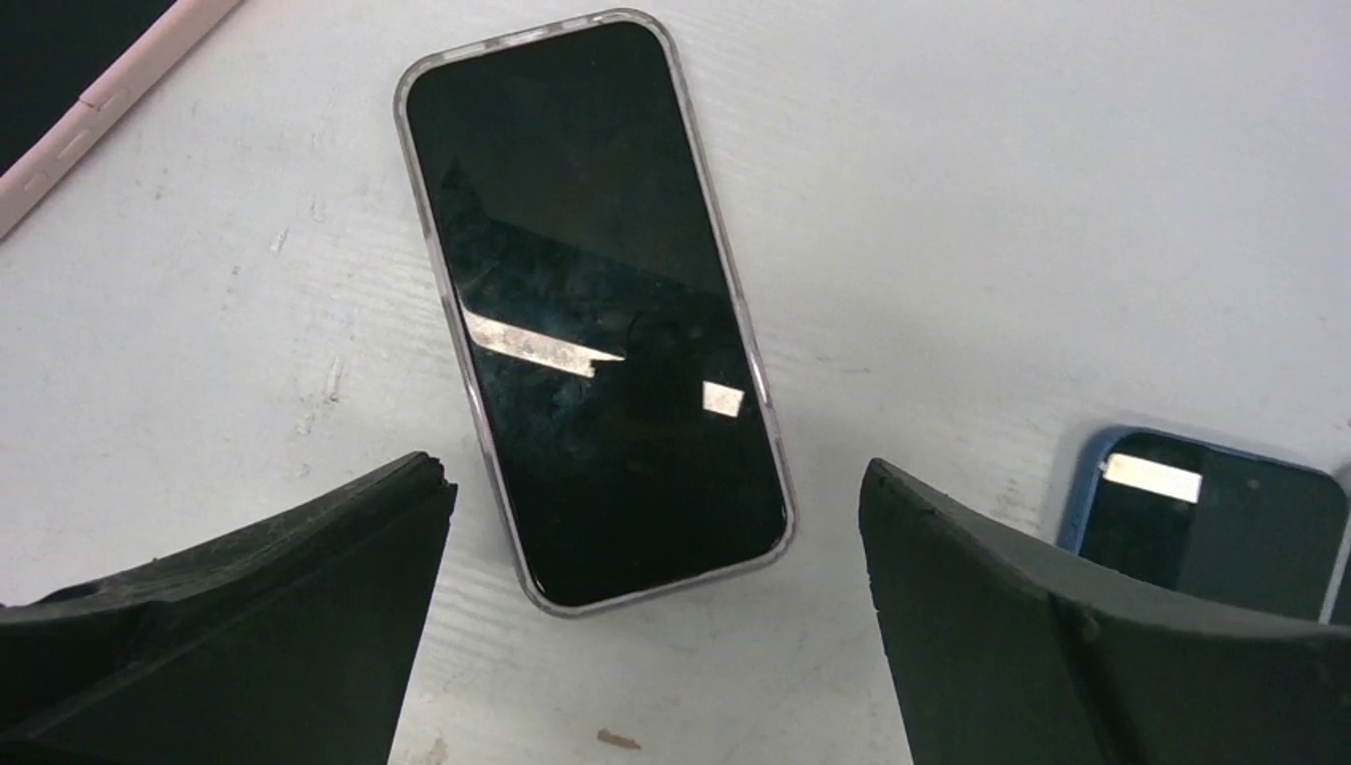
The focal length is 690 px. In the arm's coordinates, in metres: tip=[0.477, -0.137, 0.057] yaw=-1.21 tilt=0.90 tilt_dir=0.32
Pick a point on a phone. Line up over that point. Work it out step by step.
Phone: pixel (612, 370)
Spot straight below the gripper: (646, 456)
Gap right in the picture ≈ -0.009 m
Gap up in the picture ≈ 0.024 m
Picture right, in the arm's axes = (cos(yaw), sin(yaw)) = (cos(-1.21), sin(-1.21)) = (0.353, -0.936)
Picture up, in the arm's axes = (-sin(yaw), cos(yaw)) = (0.936, 0.353)
Move = gap right · picture right + gap up · picture up = -0.009 · (0.353, -0.936) + 0.024 · (0.936, 0.353) = (0.019, 0.017) m
Goal = tip + move = (0.477, -0.137) + (0.019, 0.017) = (0.496, -0.120) m
Length of the move = √(0.019² + 0.017²) = 0.025 m
Lined up before moving (within 0.02 m)? 0.025 ≥ 0.02, so no
